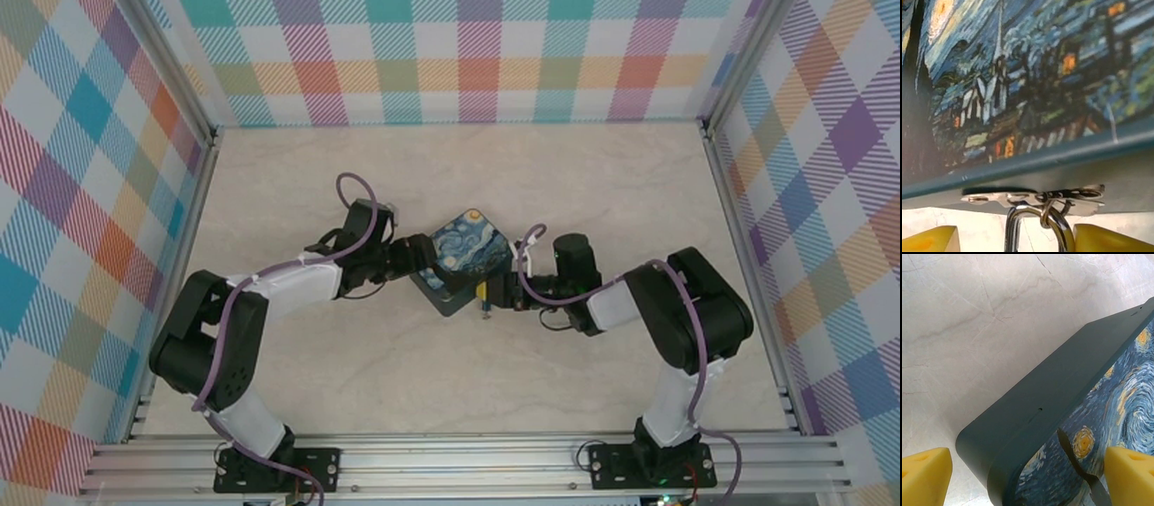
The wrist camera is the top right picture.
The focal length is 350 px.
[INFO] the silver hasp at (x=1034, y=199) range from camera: 8.3 cm
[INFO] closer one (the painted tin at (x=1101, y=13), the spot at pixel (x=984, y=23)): the painted tin at (x=1101, y=13)
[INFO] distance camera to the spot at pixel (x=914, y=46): 12.3 cm
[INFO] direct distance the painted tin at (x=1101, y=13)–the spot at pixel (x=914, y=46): 8.9 cm
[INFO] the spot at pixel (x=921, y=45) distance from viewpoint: 11.7 cm
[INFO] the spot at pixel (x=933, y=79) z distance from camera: 10.0 cm
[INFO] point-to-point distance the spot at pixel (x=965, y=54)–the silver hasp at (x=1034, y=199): 4.0 cm
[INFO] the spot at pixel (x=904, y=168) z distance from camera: 10.0 cm
